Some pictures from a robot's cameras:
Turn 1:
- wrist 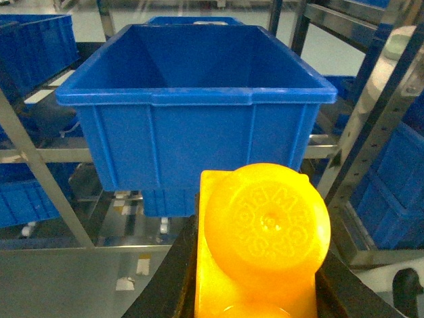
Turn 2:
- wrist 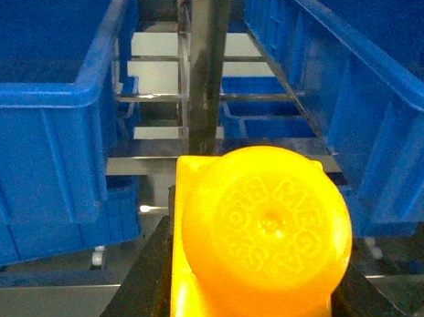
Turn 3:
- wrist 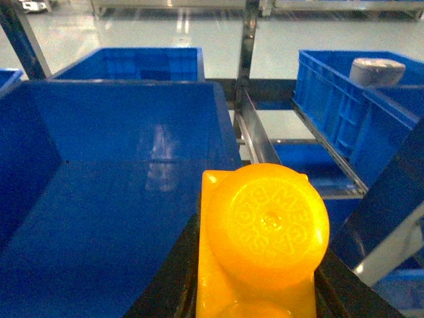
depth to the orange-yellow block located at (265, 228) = 6.4 centimetres
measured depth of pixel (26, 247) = 39.3 centimetres
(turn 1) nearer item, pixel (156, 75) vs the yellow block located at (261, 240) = the yellow block located at (261, 240)
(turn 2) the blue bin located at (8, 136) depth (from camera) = 30.6 centimetres
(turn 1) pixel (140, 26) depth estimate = 72.4 centimetres
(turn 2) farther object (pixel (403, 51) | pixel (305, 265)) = pixel (403, 51)
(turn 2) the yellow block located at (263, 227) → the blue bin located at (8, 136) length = 30.4 centimetres
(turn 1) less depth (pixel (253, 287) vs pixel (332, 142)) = pixel (253, 287)
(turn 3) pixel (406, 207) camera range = 17.3 centimetres
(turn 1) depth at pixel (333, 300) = 6.2 centimetres
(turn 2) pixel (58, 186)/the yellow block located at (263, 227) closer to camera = the yellow block located at (263, 227)
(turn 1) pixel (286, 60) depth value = 51.0 centimetres
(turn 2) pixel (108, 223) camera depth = 84.1 centimetres
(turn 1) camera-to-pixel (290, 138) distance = 39.5 centimetres
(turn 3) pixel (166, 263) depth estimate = 6.7 centimetres
